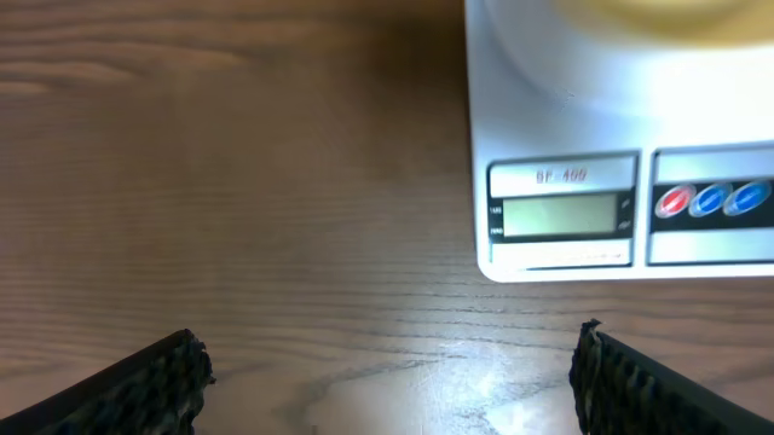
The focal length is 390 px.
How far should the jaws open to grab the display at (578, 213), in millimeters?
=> Roughly 18 mm.
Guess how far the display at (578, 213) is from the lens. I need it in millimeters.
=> Maybe 185 mm.
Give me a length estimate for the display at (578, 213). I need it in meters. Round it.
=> Looks like 0.05 m.
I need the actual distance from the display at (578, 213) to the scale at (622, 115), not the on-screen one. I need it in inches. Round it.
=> Best guess: 2 in.
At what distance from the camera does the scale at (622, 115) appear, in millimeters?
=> It's about 170 mm away.
